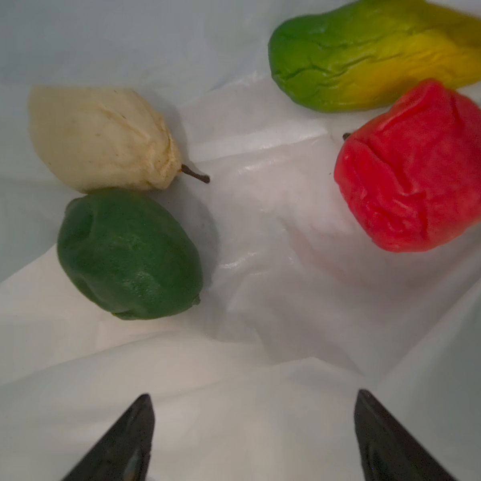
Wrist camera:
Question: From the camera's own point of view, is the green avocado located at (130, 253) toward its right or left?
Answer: left

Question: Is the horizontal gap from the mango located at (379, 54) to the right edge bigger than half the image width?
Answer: no

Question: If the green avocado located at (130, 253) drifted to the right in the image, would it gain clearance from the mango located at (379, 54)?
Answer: no

